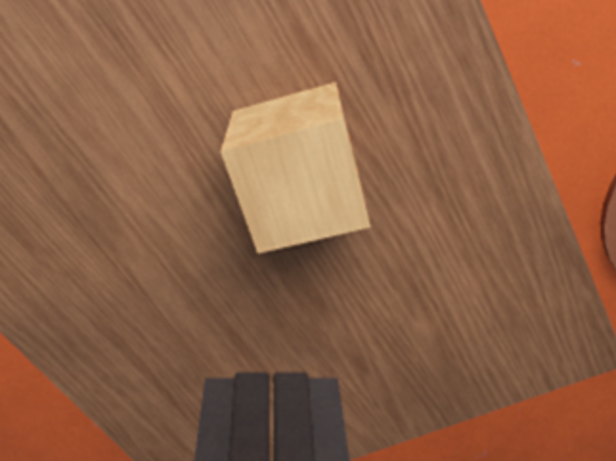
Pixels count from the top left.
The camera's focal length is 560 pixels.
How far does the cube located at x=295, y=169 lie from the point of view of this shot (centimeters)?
18.7 centimeters.
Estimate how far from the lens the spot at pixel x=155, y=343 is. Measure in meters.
The depth is 0.279 meters.
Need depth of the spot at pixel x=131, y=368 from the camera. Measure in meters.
The depth is 0.288 meters.
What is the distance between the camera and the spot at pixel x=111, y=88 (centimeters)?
The camera is 21.3 centimeters from the spot at pixel x=111, y=88.
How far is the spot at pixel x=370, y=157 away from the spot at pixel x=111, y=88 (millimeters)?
Around 106 millimeters, point to point.
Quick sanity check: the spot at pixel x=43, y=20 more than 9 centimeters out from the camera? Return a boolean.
true
